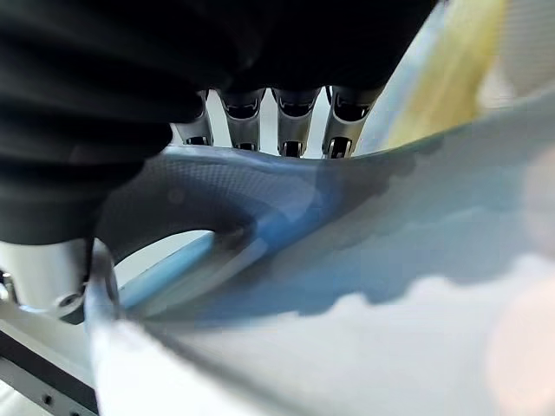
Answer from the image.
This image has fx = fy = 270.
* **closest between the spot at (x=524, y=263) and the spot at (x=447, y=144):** The spot at (x=524, y=263).
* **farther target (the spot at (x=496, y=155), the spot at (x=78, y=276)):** The spot at (x=496, y=155).
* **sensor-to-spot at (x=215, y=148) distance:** 5 inches.
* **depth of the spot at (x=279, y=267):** 5 inches.
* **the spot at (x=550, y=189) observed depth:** 4 inches.
